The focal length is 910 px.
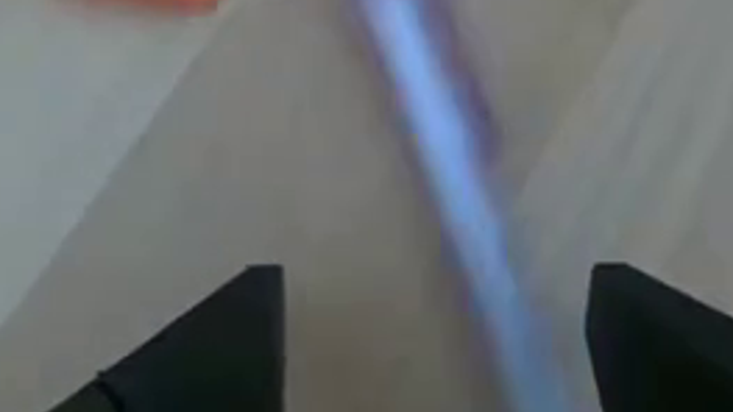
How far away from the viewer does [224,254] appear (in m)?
0.118

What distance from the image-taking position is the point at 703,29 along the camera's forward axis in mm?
128

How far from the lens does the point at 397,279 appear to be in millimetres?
119

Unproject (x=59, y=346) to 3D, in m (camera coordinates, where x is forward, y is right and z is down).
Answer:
(0.115, -0.039, 0.018)

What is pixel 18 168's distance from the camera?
118mm

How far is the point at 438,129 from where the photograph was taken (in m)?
0.121

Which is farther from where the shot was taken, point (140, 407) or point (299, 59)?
point (299, 59)

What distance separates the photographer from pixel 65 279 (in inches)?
4.57

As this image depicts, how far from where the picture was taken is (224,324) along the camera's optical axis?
87 mm

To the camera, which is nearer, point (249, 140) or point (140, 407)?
point (140, 407)

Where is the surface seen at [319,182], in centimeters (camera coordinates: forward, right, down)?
(12.0, -0.6, -0.3)

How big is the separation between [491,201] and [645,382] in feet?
0.122

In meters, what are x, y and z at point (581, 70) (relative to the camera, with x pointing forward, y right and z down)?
(0.125, 0.030, -0.019)

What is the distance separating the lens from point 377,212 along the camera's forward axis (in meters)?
0.120

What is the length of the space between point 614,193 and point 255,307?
0.056 meters

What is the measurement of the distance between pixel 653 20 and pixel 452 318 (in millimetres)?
51

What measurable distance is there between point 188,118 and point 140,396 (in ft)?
0.183

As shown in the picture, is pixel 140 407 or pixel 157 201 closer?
pixel 140 407

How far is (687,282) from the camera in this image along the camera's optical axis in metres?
0.122

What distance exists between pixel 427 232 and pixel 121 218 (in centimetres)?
4.0
